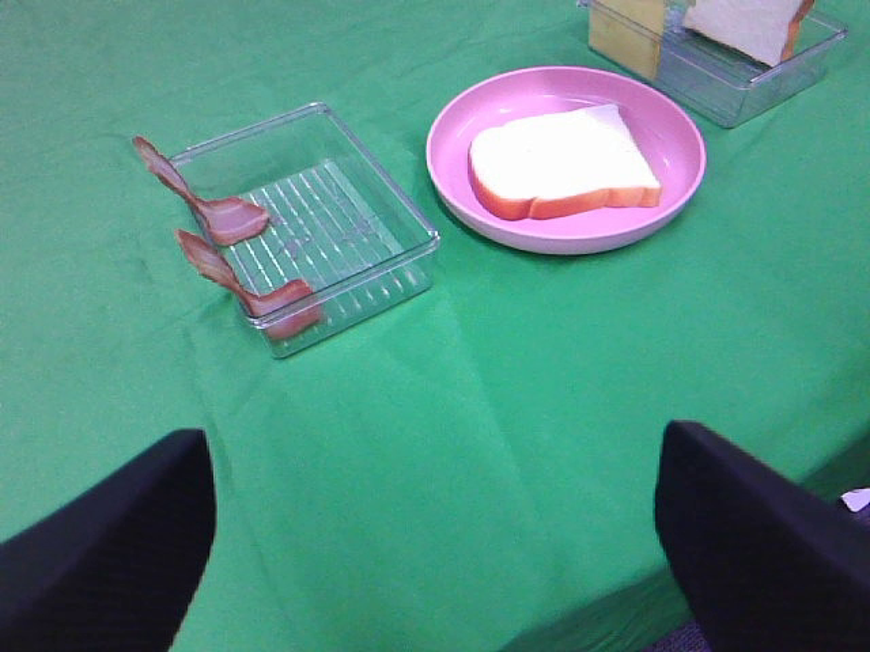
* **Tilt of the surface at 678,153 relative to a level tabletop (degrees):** 44
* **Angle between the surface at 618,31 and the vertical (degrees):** 3
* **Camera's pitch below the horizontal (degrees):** 52
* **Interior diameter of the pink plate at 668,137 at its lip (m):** 0.192
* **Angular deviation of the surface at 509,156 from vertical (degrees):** 87
